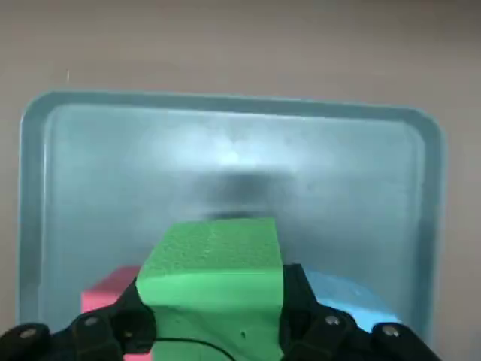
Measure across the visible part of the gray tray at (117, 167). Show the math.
Physical span ≈ 35.6 cm
Edge pixels: (19, 209), (437, 220)
Span in the image = sqrt((437 - 19)^2 + (220 - 209)^2) = 418 px
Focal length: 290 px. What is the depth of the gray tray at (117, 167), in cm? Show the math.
Depth = focal length * physical span / span in the image = 290 * 35.6 / 418 = 24.7 cm
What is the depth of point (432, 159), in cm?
24.3
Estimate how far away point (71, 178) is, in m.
0.255
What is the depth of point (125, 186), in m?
0.254
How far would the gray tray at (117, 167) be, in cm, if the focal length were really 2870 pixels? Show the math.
Depth = focal length * physical span / span in the image = 2870 * 35.6 / 418 = 244.4 cm
